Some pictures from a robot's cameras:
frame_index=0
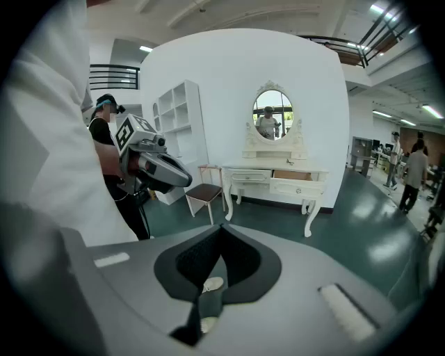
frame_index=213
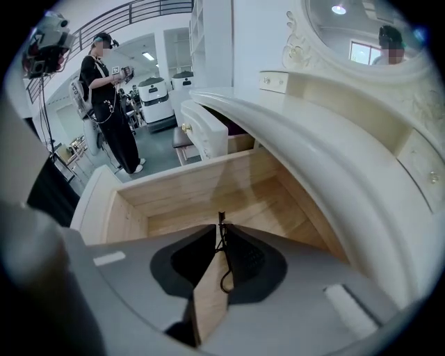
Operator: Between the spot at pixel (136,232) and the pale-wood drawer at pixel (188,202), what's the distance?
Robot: 9.0 cm
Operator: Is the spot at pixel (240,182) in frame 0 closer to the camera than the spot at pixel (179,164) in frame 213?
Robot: yes
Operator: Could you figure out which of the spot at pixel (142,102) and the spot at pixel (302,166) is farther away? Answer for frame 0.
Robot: the spot at pixel (142,102)
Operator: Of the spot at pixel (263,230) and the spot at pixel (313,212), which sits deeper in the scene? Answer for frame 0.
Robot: the spot at pixel (263,230)
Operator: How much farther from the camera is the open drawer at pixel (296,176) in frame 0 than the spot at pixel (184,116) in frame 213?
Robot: 54.7 cm
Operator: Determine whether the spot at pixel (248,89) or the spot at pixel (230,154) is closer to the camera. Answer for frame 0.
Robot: the spot at pixel (248,89)
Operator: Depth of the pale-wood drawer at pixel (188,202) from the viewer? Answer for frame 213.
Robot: 15.6 cm
